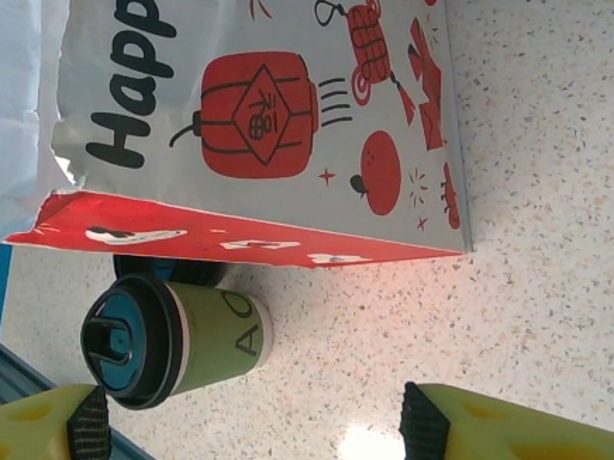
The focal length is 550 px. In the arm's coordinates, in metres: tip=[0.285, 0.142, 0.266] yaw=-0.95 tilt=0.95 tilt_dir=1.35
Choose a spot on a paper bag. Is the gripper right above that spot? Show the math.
Paper bag: pixel (216, 73)
Going straight down, the gripper lands at: (597, 341)
Gap right in the picture ≈ -0.052 m
Gap up in the picture ≈ 0.091 m
Picture right, in the arm's axes = (cos(yaw), sin(yaw)) = (cos(-0.95), sin(-0.95)) = (0.582, -0.813)
Picture up, in the arm's axes = (-sin(yaw), cos(yaw)) = (0.813, 0.582)
Move = gap right × picture right + gap up × picture up = -0.052 × (0.582, -0.813) + 0.091 × (0.813, 0.582) = (0.044, 0.095) m
New position = tip + move = (0.285, 0.142) + (0.044, 0.095) = (0.329, 0.237) m
Distance to move = √(0.044² + 0.095²) = 0.105 m
Lined up (within 0.02 m)? 0.105 ≥ 0.02, so no
